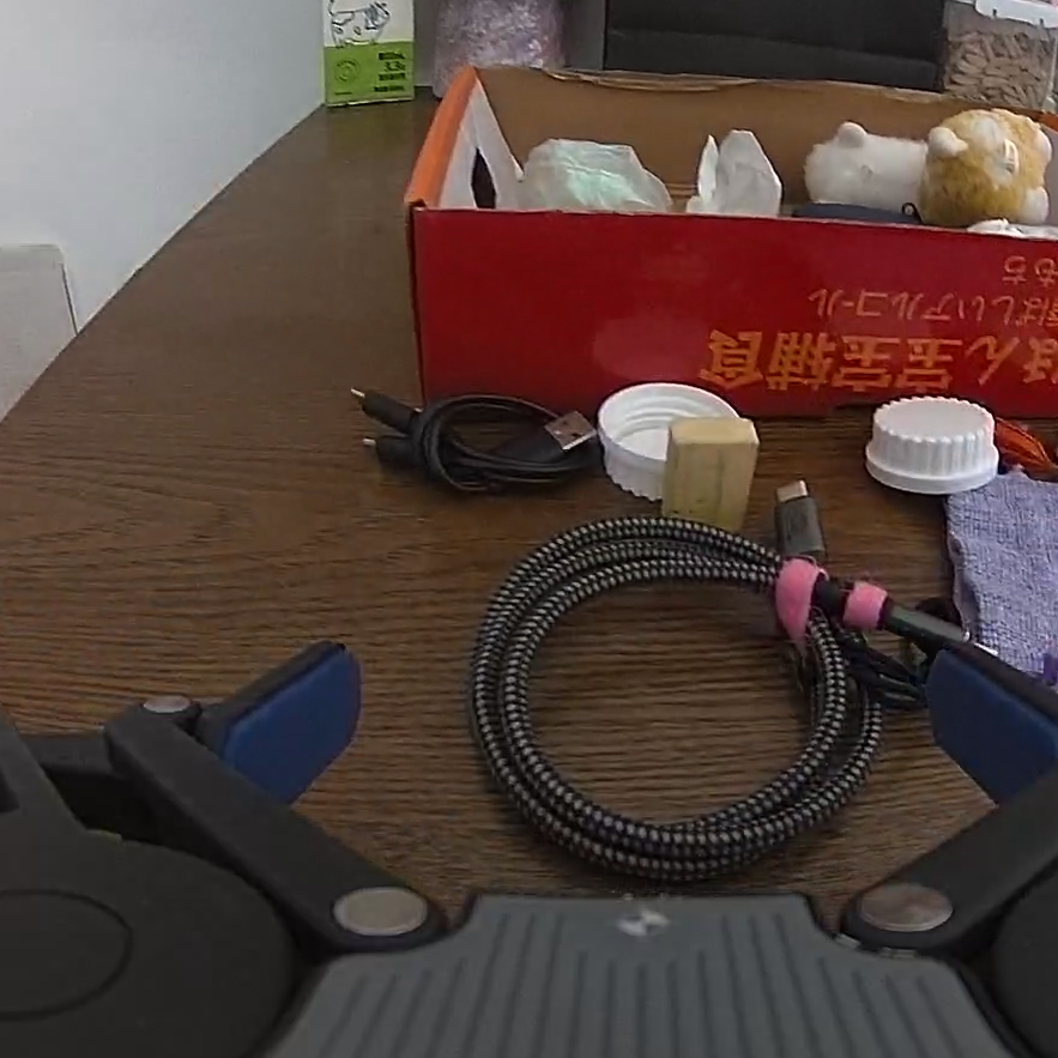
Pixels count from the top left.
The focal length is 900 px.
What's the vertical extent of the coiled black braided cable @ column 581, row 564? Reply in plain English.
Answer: Its top is 0.018 metres up.
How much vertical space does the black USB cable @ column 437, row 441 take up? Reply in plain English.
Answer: I'd say 0.019 metres.
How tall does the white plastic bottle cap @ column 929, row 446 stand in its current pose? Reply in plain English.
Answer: It stands 0.024 metres high.
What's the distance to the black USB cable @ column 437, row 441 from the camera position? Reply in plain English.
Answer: It's about 0.247 metres away.
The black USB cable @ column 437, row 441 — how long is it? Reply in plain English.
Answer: close to 0.070 metres
